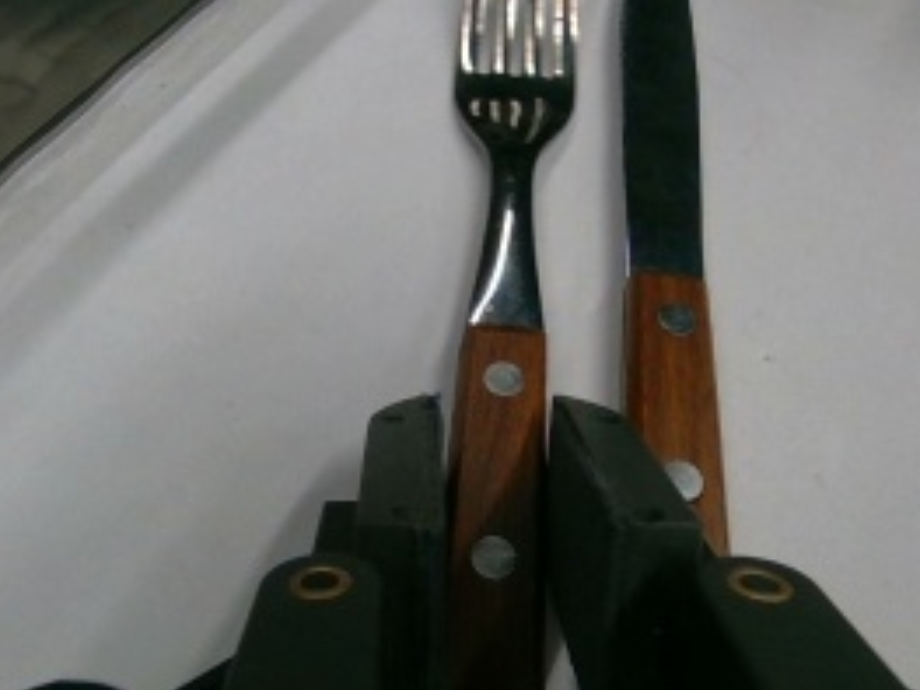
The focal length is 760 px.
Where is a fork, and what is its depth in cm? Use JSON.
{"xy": [515, 43], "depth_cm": 15.6}
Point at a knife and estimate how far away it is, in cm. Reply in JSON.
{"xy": [669, 408], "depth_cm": 10.8}
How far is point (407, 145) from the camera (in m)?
0.145
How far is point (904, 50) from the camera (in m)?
0.161
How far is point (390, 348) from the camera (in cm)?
12.4
